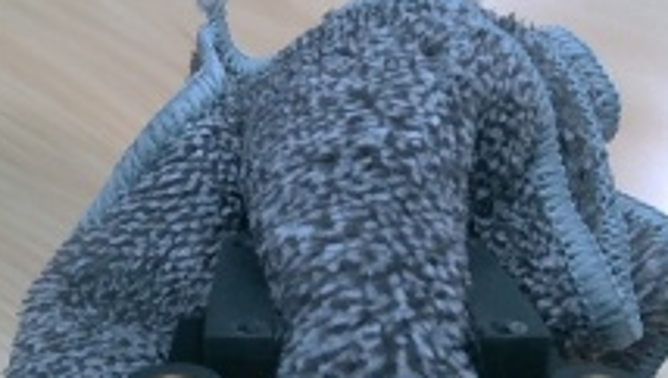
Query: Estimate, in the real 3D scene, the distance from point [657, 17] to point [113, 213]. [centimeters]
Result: 34.8 centimeters
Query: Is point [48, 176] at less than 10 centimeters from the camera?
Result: no
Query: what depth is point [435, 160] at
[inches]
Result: 3.5 inches
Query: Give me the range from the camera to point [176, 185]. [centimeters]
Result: 10.1 centimeters
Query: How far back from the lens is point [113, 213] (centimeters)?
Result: 10.1 centimeters
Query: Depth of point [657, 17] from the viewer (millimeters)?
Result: 370 millimeters
